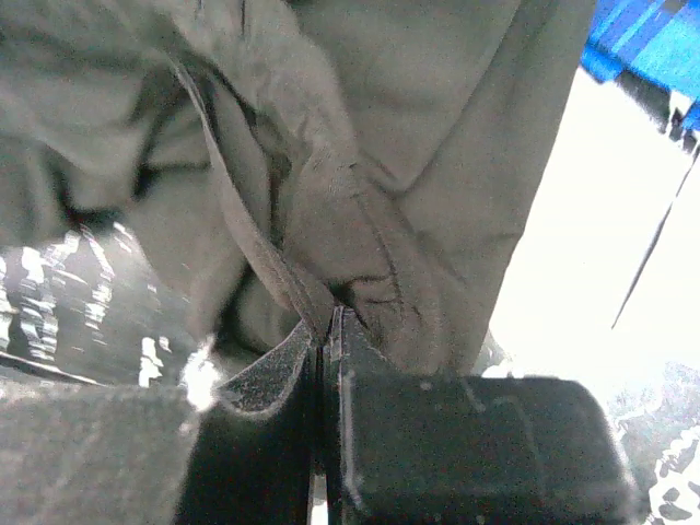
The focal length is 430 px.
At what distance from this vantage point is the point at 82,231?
0.277 metres

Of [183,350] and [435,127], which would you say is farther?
[183,350]

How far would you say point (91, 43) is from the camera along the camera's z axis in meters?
0.181

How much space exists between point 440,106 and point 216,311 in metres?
0.152

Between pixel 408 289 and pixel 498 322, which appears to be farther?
pixel 498 322

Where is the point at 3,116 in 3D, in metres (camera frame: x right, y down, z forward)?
(-0.166, -0.072, 0.204)

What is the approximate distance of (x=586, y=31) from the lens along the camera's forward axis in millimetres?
180

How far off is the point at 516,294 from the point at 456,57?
12.1 centimetres

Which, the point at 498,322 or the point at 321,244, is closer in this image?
the point at 321,244

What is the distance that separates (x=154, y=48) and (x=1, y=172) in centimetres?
12.1

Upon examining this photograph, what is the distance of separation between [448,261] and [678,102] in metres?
0.127

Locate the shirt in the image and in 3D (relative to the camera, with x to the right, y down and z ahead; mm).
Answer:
(384,131), at (14, -58, 185)

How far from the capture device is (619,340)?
8.58 inches

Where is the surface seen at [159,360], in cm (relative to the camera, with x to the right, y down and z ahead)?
(-12.6, 6.2, 28.2)

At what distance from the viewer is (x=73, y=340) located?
295mm

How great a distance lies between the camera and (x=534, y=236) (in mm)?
218

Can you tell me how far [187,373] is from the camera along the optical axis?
27.9cm

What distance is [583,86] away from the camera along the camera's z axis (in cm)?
20.2
